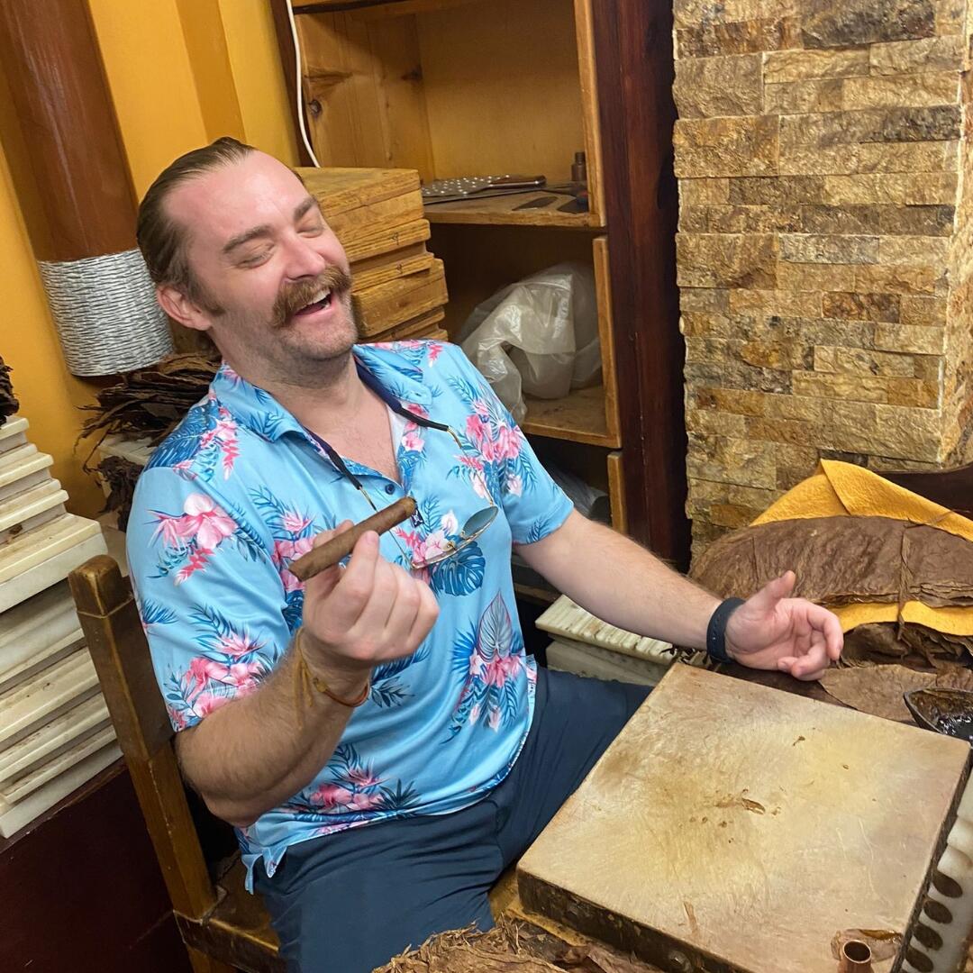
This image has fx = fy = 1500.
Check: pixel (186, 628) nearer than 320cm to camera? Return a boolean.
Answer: true
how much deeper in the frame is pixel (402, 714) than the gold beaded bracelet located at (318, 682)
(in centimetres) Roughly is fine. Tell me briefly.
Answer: Close to 26cm.
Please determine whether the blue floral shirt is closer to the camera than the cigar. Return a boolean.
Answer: false
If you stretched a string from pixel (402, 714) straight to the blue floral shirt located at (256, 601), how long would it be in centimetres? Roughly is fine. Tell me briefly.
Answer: Roughly 21cm in a straight line.
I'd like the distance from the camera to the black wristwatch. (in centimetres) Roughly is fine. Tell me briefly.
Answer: Somewhere near 166cm.
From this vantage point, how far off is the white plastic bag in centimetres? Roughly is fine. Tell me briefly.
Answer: Depth: 243cm.
